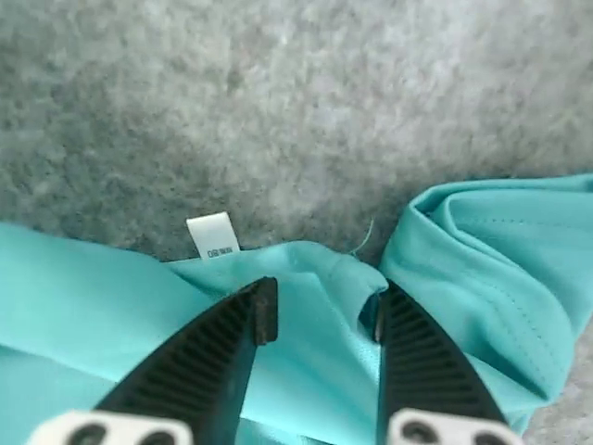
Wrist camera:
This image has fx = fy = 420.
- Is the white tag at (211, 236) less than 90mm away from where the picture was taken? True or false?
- false
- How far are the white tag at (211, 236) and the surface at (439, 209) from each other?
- 71mm
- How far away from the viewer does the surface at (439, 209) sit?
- 118mm
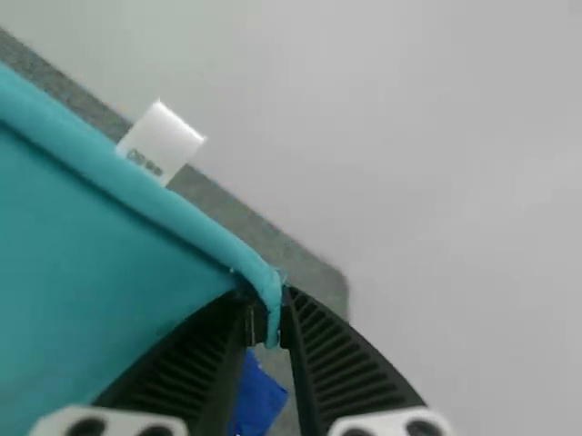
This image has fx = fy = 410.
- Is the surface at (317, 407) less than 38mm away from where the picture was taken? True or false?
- false
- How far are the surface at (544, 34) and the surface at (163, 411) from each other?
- 516mm
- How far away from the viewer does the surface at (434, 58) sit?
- 474mm
